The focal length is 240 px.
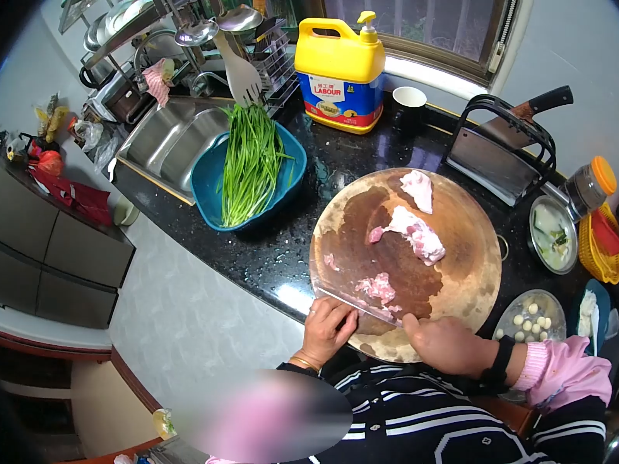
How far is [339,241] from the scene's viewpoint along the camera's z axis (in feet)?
1.45

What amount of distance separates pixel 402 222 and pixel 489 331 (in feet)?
0.97

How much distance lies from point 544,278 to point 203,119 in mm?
1212

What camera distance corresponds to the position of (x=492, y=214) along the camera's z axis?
0.43 metres

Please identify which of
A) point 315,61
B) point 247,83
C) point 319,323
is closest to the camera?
point 319,323

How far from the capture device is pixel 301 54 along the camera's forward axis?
1.359ft

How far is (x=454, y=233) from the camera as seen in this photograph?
1.328 feet

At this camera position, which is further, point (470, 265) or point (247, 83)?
point (247, 83)

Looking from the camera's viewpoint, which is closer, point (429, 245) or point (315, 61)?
point (429, 245)

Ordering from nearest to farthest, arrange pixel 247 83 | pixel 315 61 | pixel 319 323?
pixel 319 323, pixel 315 61, pixel 247 83

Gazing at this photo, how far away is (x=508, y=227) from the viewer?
0.41m

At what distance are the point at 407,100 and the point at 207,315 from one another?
57.52 inches

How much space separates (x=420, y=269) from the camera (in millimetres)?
396

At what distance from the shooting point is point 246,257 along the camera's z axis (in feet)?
1.68

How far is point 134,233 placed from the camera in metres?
1.63

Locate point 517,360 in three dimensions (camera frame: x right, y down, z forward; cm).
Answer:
(24.3, 15.7, 16.9)

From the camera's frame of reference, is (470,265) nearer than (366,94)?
Yes

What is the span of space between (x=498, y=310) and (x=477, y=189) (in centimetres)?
28.6

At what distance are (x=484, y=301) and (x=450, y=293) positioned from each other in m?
0.08

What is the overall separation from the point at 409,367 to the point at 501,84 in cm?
60.4

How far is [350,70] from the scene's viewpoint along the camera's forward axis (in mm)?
386

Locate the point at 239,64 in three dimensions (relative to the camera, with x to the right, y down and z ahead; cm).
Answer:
(-16.5, -37.3, 42.2)

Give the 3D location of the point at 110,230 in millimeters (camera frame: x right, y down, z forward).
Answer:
(-1988, -10, 1756)
